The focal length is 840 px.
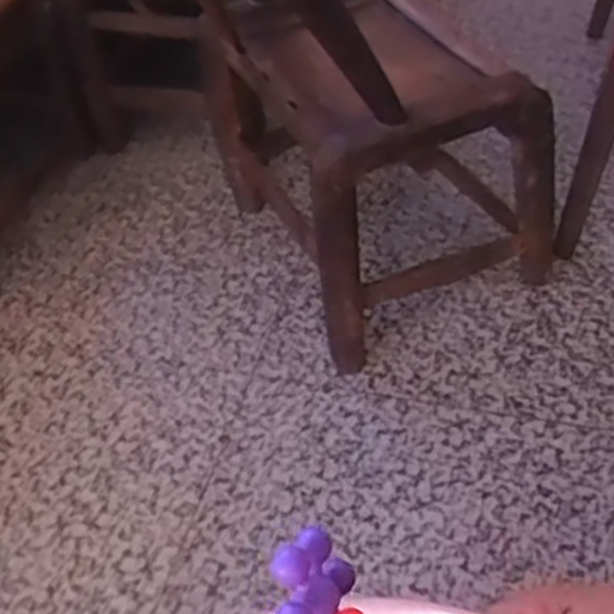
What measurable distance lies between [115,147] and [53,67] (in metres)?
0.15

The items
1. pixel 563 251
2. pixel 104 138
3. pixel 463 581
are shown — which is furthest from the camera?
pixel 104 138

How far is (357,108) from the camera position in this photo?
82.1cm

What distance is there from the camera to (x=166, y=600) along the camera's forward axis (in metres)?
0.82

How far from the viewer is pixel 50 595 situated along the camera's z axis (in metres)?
0.83

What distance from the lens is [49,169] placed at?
132.2 centimetres

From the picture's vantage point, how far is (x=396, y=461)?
0.90 meters

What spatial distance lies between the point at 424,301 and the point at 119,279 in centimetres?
40.5

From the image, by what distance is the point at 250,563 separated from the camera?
836 mm

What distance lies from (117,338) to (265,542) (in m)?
0.34

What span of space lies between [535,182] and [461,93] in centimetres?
16.0

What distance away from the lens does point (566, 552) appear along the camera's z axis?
807 mm

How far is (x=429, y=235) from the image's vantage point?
1145mm

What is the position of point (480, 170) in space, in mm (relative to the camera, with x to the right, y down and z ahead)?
(265, -208, 1253)

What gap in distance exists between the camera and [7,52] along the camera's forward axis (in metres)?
1.20

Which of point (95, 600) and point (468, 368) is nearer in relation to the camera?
point (95, 600)

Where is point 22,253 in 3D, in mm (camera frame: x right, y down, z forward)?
(-389, -77, 1188)

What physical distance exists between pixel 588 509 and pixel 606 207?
18.81 inches

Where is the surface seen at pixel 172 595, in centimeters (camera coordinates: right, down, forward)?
(-12.1, 26.2, 82.1)

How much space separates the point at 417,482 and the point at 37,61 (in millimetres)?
816

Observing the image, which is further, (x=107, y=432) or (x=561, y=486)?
(x=107, y=432)

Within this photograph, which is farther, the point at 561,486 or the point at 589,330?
the point at 589,330

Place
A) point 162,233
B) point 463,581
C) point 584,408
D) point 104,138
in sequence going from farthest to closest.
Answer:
point 104,138 > point 162,233 > point 584,408 > point 463,581
